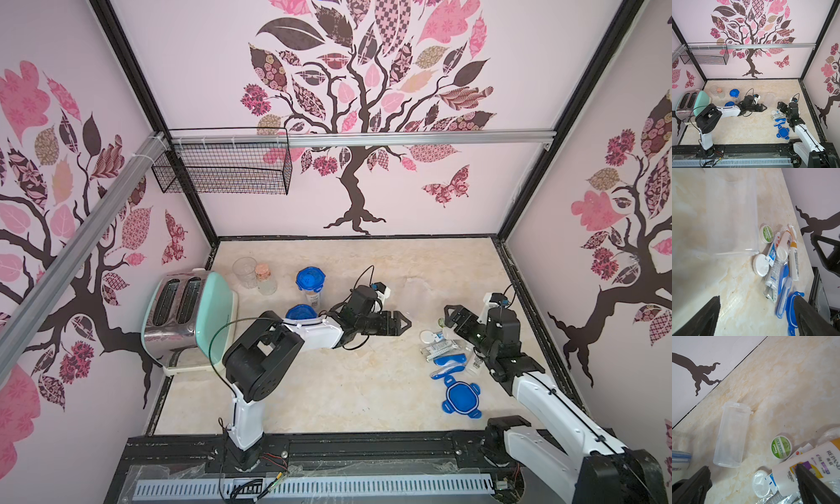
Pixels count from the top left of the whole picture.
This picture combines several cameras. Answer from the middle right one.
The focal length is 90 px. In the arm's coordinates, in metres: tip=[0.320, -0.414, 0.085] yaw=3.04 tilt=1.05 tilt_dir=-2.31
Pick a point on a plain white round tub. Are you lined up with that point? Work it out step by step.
Plain white round tub: at (761, 265)
Where the gripper would land, going straight down: (721, 294)
Offset right in the picture ≈ 0.080 m
Offset up in the picture ≈ 0.048 m
Picture right, in the arm's axes = (cos(yaw), sin(yaw)) = (cos(3.04), sin(3.04)) = (-0.995, 0.101)
Picture up, in the arm's axes = (-sin(yaw), cos(yaw)) = (-0.101, -0.995)
Move = offset right × picture right + offset up × picture up = 0.080 × (-0.995, 0.101) + 0.048 × (-0.101, -0.995) = (-0.084, -0.040) m
Goal = tip + move = (0.320, -0.414) + (-0.084, -0.040) = (0.236, -0.454) m
Distance to move = √((-0.084)² + (-0.040)²) = 0.093 m
Lined up (within 0.02 m)? 0.093 ≥ 0.02, so no
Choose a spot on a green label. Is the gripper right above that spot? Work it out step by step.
Green label: at (766, 234)
Where the gripper would land, going straight down: (721, 294)
Offset right in the picture ≈ 0.109 m
Offset up in the picture ≈ 0.129 m
Picture right, in the arm's axes = (cos(yaw), sin(yaw)) = (cos(3.04), sin(3.04)) = (-0.995, 0.101)
Picture up, in the arm's axes = (-sin(yaw), cos(yaw)) = (-0.101, -0.995)
Move = offset right × picture right + offset up × picture up = 0.109 × (-0.995, 0.101) + 0.129 × (-0.101, -0.995) = (-0.121, -0.117) m
Goal = tip + move = (0.320, -0.414) + (-0.121, -0.117) = (0.199, -0.531) m
Distance to move = √((-0.121)² + (-0.117)²) = 0.168 m
Lined up (within 0.02 m)? 0.168 ≥ 0.02, so no
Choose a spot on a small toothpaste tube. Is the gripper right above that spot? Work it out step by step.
Small toothpaste tube: at (772, 252)
Where the gripper would land, going straight down: (721, 294)
Offset right in the picture ≈ 0.116 m
Offset up in the picture ≈ 0.081 m
Picture right, in the arm's axes = (cos(yaw), sin(yaw)) = (cos(3.04), sin(3.04)) = (-0.995, 0.101)
Picture up, in the arm's axes = (-sin(yaw), cos(yaw)) = (-0.101, -0.995)
Move = offset right × picture right + offset up × picture up = 0.116 × (-0.995, 0.101) + 0.081 × (-0.101, -0.995) = (-0.124, -0.069) m
Goal = tip + move = (0.320, -0.414) + (-0.124, -0.069) = (0.196, -0.483) m
Distance to move = √((-0.124)² + (-0.069)²) = 0.142 m
Lined up (within 0.02 m)? 0.142 ≥ 0.02, so no
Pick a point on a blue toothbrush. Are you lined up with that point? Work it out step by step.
Blue toothbrush: at (784, 295)
Where the gripper would land, going straight down: (721, 294)
Offset right in the picture ≈ 0.172 m
Offset up in the picture ≈ -0.019 m
Picture right, in the arm's axes = (cos(yaw), sin(yaw)) = (cos(3.04), sin(3.04)) = (-0.995, 0.101)
Picture up, in the arm's axes = (-sin(yaw), cos(yaw)) = (-0.101, -0.995)
Move = offset right × picture right + offset up × picture up = 0.172 × (-0.995, 0.101) + (-0.019) × (-0.101, -0.995) = (-0.169, 0.036) m
Goal = tip + move = (0.320, -0.414) + (-0.169, 0.036) = (0.151, -0.378) m
Distance to move = √((-0.169)² + 0.036²) = 0.173 m
Lined up (within 0.02 m)? 0.173 ≥ 0.02, so no
